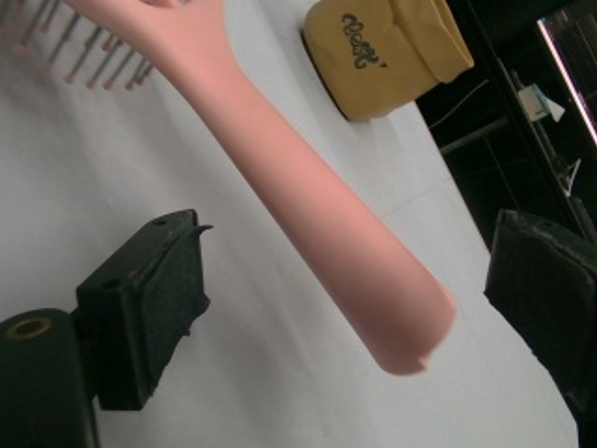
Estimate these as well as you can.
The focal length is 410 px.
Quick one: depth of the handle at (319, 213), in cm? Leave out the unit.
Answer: 10.1
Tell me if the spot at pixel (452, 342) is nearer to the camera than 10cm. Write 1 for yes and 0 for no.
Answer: 0
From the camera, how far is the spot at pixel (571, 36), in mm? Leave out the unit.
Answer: 1434
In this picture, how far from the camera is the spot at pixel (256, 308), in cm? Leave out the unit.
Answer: 13.7
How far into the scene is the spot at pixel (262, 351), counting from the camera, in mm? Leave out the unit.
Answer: 131
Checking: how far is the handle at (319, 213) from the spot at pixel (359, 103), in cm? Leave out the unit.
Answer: 16.7
